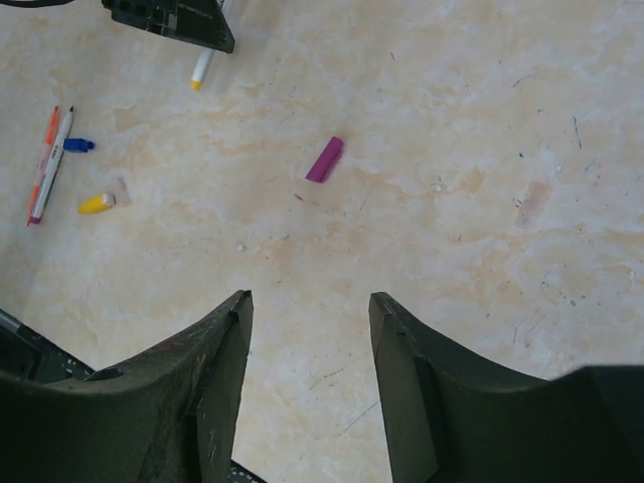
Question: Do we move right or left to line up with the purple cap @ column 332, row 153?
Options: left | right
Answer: right

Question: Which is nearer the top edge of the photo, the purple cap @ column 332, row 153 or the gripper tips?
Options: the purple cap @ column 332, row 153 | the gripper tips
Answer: the purple cap @ column 332, row 153

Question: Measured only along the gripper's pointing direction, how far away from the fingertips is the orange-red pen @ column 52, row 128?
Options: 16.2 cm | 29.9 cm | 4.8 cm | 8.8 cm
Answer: 29.9 cm

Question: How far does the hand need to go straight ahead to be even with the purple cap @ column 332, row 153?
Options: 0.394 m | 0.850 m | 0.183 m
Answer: 0.183 m

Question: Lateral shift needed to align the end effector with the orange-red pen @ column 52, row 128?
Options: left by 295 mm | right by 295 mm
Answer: left by 295 mm

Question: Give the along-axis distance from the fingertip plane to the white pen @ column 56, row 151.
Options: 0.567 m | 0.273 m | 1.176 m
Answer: 0.273 m

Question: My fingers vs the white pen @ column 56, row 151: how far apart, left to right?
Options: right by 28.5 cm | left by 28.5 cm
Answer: left by 28.5 cm

